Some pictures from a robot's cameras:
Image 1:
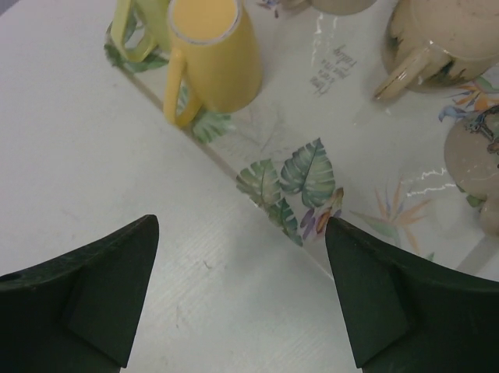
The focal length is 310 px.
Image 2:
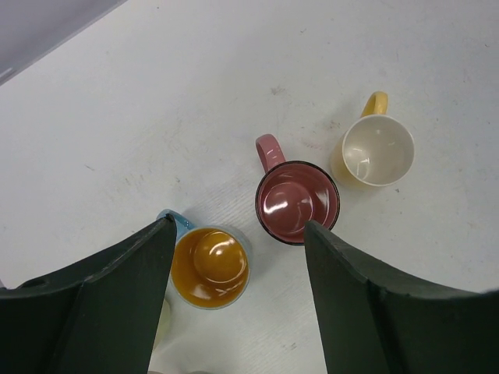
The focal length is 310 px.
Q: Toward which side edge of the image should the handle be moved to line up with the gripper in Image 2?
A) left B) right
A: A
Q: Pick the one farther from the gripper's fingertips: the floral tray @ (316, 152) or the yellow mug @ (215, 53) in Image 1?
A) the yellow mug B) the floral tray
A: B
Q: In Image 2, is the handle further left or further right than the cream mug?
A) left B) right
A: A
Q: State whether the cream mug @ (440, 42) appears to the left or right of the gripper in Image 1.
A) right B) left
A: A
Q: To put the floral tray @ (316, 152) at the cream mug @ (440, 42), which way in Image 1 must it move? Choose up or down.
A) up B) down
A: A
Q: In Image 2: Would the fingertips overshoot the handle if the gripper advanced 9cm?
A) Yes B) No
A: B
